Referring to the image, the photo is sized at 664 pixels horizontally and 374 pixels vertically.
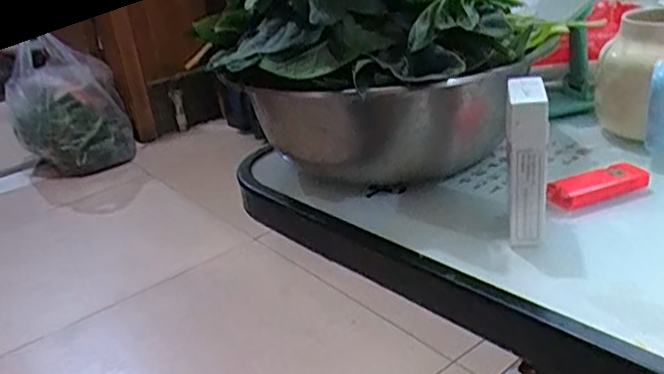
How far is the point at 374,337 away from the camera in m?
1.083

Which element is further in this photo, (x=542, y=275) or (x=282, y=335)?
(x=282, y=335)

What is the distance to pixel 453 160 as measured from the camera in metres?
0.507

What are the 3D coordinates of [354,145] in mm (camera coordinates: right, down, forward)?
(18, -33, 490)

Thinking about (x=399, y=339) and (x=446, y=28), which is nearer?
(x=446, y=28)

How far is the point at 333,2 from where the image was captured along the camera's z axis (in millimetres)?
429

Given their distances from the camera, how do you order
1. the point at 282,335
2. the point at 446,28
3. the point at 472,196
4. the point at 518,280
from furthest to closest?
the point at 282,335 > the point at 472,196 > the point at 446,28 > the point at 518,280

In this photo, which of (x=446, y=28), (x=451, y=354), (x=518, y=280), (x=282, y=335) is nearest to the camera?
(x=518, y=280)

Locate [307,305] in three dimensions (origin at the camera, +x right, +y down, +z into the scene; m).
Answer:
(-0.046, 0.223, 1.163)

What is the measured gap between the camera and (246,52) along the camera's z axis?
0.468 meters

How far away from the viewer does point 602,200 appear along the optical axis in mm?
445

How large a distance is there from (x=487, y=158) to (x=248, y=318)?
2.438 ft

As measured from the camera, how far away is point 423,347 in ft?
3.400

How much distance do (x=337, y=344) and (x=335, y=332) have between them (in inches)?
1.15

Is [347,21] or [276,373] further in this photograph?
[276,373]

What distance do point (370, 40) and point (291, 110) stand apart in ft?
0.261

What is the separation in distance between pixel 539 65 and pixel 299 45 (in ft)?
1.042

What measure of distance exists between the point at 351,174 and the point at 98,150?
1.713 m

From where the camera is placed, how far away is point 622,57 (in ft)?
1.707

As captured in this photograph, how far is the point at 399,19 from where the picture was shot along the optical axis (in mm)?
457

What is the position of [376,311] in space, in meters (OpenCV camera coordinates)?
(0.081, 0.227, 1.131)

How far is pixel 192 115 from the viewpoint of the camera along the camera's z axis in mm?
2275

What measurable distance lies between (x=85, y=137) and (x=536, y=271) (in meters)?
1.838
